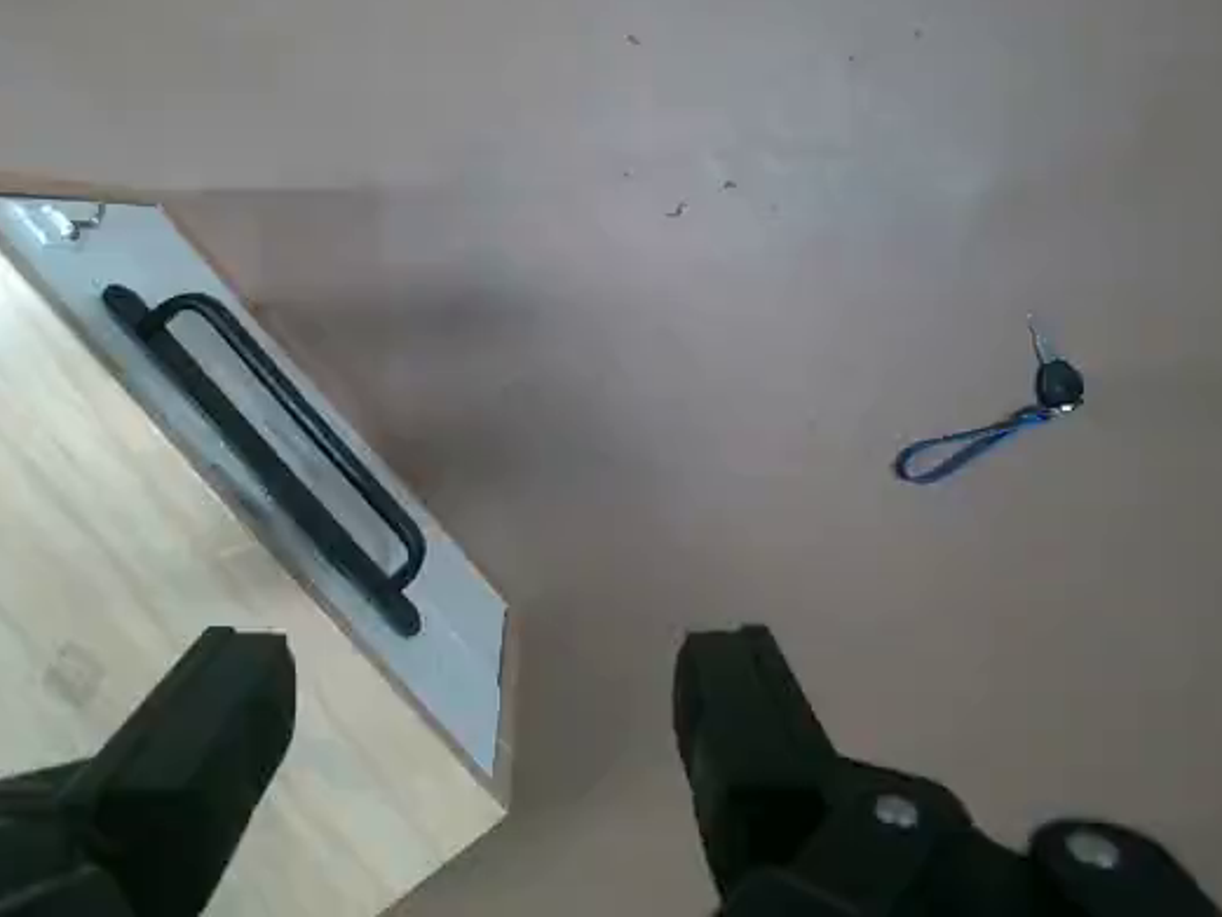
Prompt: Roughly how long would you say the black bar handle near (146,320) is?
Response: Around 16.7 cm

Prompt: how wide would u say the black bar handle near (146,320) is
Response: Around 3.9 cm

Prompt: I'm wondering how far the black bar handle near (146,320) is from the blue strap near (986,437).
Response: Around 48.6 cm

